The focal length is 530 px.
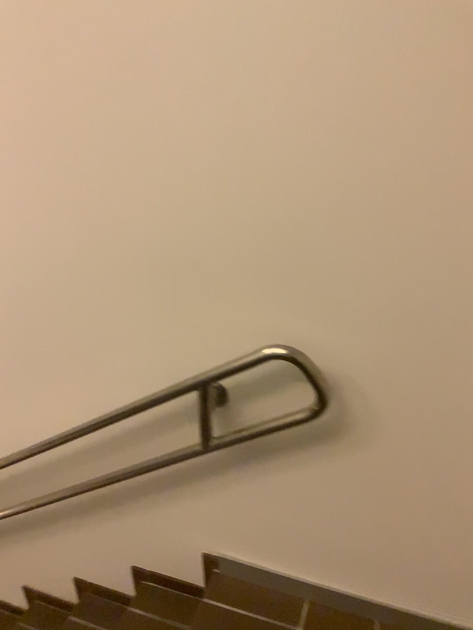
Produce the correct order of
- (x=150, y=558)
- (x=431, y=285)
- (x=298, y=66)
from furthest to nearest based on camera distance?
(x=150, y=558) > (x=431, y=285) > (x=298, y=66)

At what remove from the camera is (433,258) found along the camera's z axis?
99 centimetres

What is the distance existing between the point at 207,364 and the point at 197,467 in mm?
374

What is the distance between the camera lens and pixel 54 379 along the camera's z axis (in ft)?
5.04

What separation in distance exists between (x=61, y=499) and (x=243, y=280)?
1151 millimetres

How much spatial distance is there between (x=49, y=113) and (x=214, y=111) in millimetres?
385

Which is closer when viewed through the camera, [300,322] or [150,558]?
[300,322]

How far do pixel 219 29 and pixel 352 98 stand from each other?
0.88 ft

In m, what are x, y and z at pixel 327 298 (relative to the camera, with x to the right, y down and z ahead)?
(0.19, -0.02, 1.11)

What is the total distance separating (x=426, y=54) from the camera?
848mm

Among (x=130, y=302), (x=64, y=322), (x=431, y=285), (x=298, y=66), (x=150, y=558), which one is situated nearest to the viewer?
(x=298, y=66)

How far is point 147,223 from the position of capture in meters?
1.18

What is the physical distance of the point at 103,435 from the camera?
158 cm

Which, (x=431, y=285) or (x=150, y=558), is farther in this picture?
(x=150, y=558)

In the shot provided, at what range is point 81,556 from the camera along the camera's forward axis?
193 cm

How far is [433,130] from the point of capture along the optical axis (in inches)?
35.2

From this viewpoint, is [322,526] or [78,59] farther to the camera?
[322,526]

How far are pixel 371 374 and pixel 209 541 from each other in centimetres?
85

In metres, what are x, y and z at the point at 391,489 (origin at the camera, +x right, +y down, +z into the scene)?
(0.38, 0.45, 1.29)

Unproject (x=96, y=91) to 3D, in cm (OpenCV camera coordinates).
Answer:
(-28, -44, 107)

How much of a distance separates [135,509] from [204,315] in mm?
825

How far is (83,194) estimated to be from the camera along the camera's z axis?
1199 mm

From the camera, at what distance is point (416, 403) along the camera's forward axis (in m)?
1.15
